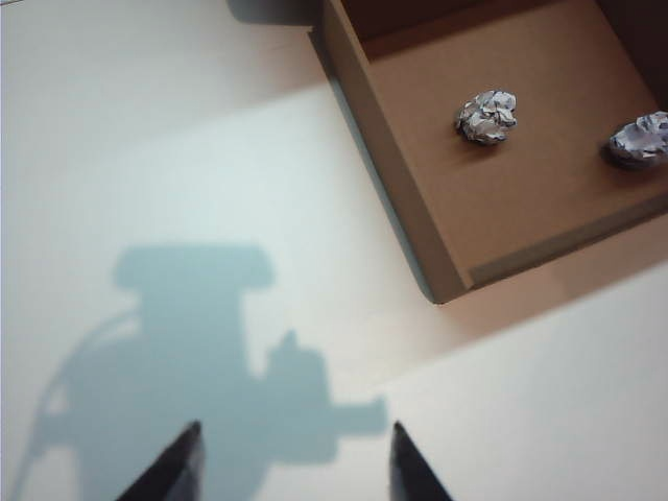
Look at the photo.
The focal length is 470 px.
Depth reading at pixel column 562, row 263?
(a) 0.30 meters (b) 0.19 meters
a
Range to pixel column 164, row 53?
(a) 0.32 meters (b) 0.57 meters
a
Could you work out the distance between pixel column 164, row 53 and pixel column 290, row 142?
(a) 0.17 meters (b) 0.10 meters
b
I'd like the distance from the camera to pixel column 553, row 145.
(a) 0.15 meters (b) 0.32 meters (c) 0.67 meters (d) 1.44 meters
b
Less than 0.7 meters between the lens and pixel column 487, row 301?
(a) Yes (b) No
a
Where along the depth axis is pixel column 290, row 142, counting from the camera?
(a) 0.31 meters (b) 0.15 meters (c) 0.64 meters
a
Determine the distance from pixel column 472, row 445 to pixel column 562, row 263.
(a) 0.07 meters (b) 0.13 meters
b
